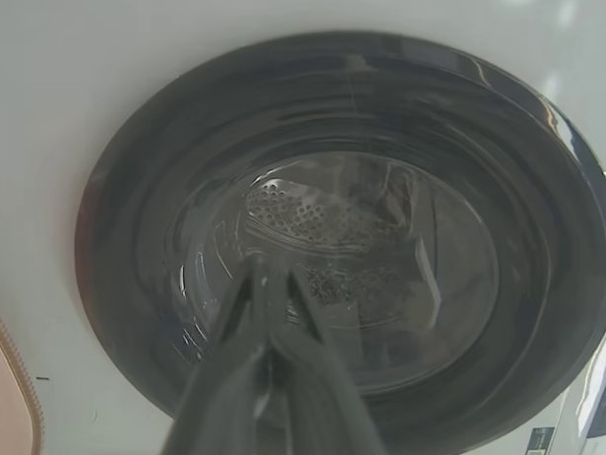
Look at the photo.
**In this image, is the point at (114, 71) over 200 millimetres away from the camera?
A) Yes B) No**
A

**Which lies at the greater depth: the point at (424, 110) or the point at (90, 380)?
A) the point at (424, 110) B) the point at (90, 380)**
B

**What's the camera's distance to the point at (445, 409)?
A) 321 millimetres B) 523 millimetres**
B

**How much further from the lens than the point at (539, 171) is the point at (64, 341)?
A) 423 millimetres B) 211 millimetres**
B

